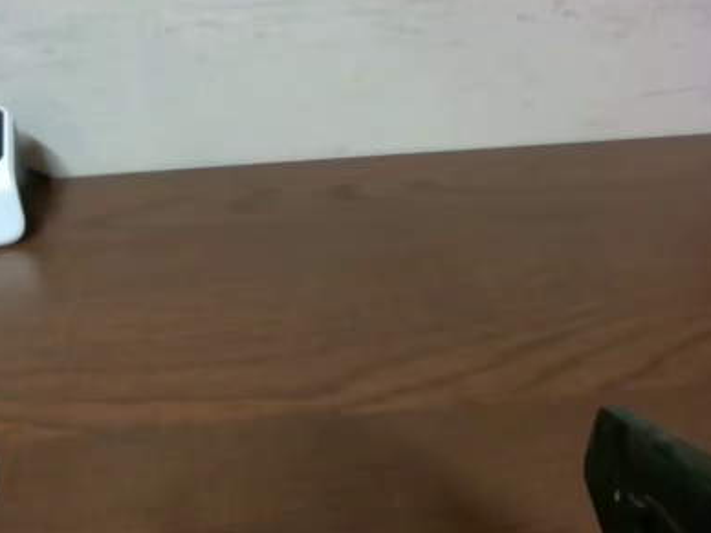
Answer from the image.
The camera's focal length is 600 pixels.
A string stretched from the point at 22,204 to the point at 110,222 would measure 2.9 in.
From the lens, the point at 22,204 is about 18.4 in away.
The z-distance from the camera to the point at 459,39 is 22.3 in.
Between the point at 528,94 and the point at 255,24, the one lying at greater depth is the point at 528,94.
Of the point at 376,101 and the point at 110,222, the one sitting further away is the point at 376,101.
